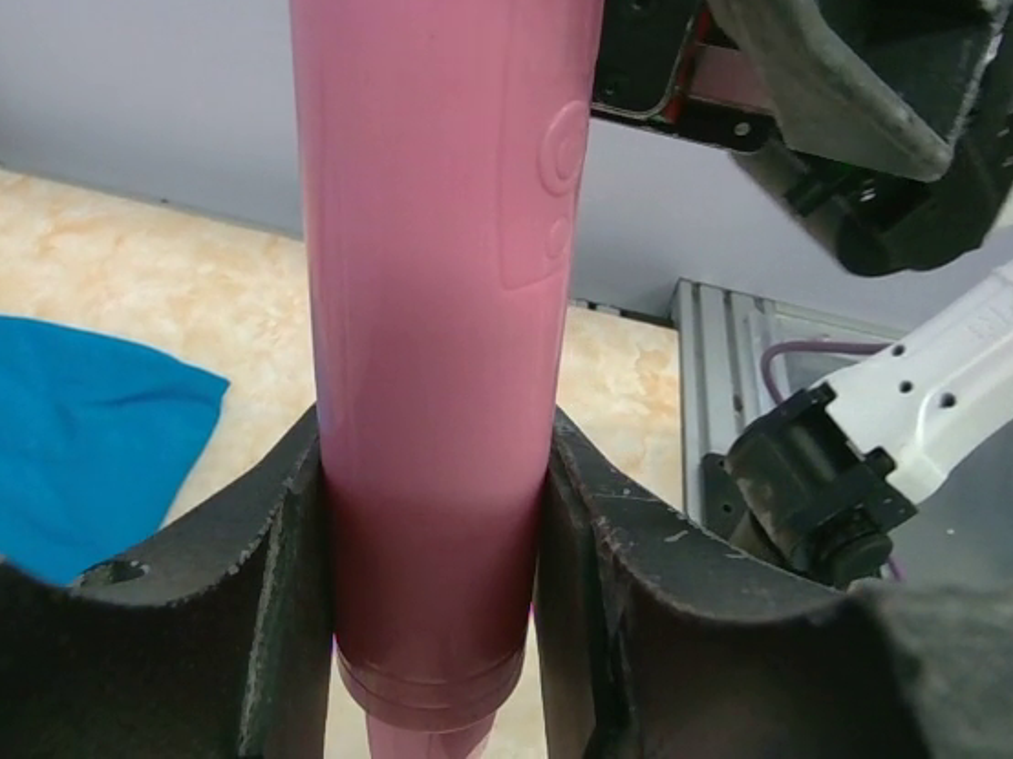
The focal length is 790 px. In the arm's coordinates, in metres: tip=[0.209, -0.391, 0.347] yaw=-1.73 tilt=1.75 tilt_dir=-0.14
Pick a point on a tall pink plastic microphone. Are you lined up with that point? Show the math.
Tall pink plastic microphone: at (436, 249)
Where the gripper would land if lowered straight down: below the picture
Error right in the picture ~ -0.006 m
Error up in the picture ~ -0.033 m, after correcting for the viewing angle (in raw pixels, the point is above the landing spot)
Picture right, in the arm's axes = (cos(yaw), sin(yaw)) = (cos(-1.73), sin(-1.73)) = (-0.159, -0.987)
Picture up, in the arm's axes = (-sin(yaw), cos(yaw)) = (0.987, -0.159)
Move = error right * picture right + error up * picture up = -0.006 * (-0.159, -0.987) + (-0.033) * (0.987, -0.159) = (-0.032, 0.011) m
Goal = tip + move = (0.209, -0.391) + (-0.032, 0.011) = (0.177, -0.380) m
Length of the move = sqrt((-0.032)**2 + 0.011**2) = 0.034 m
Lined up (within 0.02 m)? 0.034 >= 0.02, so no
